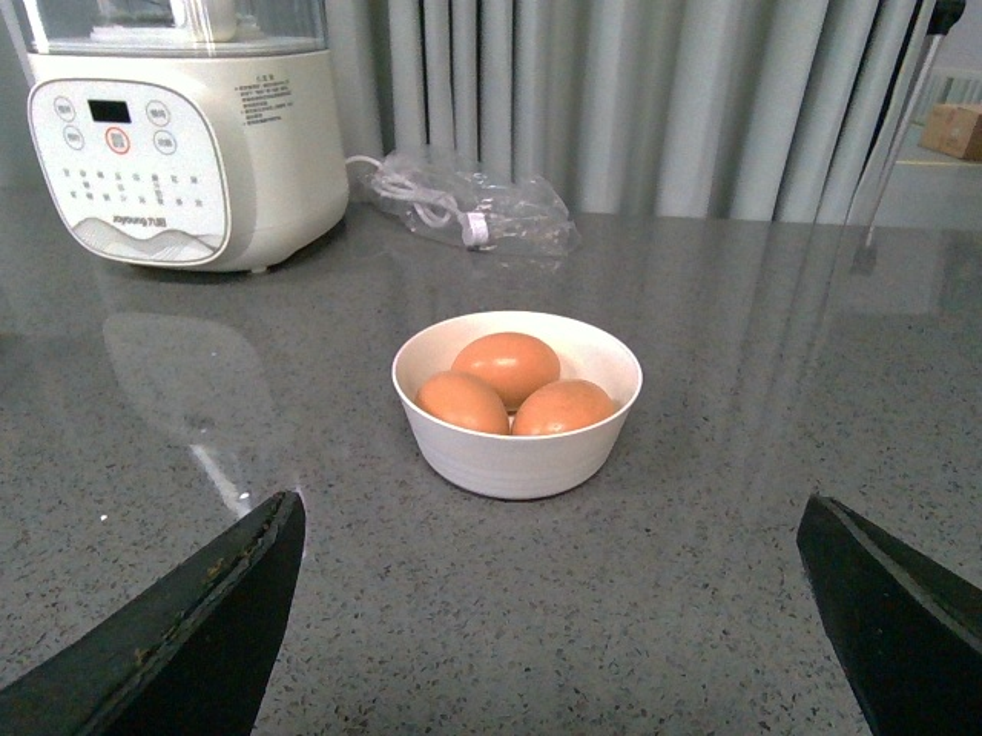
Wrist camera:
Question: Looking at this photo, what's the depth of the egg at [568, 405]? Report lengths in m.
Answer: Approximately 0.265 m.

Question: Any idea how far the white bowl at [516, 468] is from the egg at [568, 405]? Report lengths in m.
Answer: Somewhere around 0.036 m.

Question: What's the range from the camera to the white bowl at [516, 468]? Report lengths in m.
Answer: It's roughly 0.255 m from the lens.

